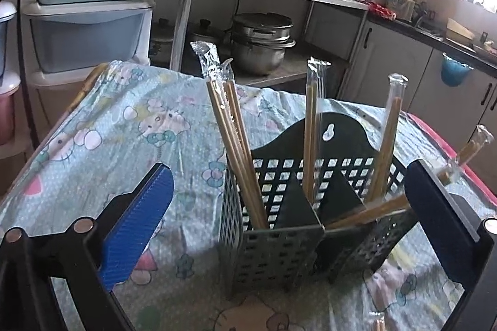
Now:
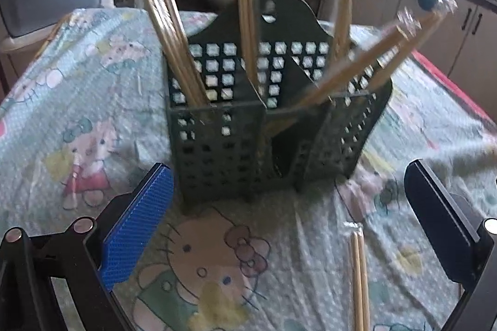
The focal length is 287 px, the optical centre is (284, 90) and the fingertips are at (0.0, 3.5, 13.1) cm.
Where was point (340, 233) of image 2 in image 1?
[365, 320]
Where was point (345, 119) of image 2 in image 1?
[383, 230]
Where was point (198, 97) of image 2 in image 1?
[258, 210]
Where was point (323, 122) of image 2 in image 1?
[366, 237]
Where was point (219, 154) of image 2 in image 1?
[273, 260]
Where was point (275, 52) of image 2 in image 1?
[327, 167]
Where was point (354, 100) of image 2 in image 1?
[394, 217]
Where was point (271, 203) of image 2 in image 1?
[308, 293]
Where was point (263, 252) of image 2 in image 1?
out of view
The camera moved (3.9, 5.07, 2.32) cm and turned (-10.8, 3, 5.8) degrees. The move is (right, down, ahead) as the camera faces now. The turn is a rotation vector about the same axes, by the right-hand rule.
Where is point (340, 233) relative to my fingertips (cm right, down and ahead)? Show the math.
Same point in image 1: (365, 320)
Lens distortion: too large to triangulate
Depth ≈ 22.1 cm
Right of the camera ≈ 4.9 cm
Down from the camera ≈ 12.3 cm
Offset = (right, down, depth) − fingertips = (4.9, 12.3, 22.1) − (0.0, 3.5, 13.1) = (4.9, 8.8, 9.0) cm
Is that point where the fingertips would close? no
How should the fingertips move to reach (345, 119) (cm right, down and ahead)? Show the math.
Same point in image 1: (383, 230)
Lens distortion: too large to triangulate
Depth ≈ 22.7 cm
Right of the camera ≈ 5.0 cm
Down from the camera ≈ 2.3 cm
Offset = (right, down, depth) − fingertips = (5.0, 2.3, 22.7) − (0.0, 3.5, 13.1) = (5.0, -1.2, 9.6) cm
Is that point where the fingertips would close? no
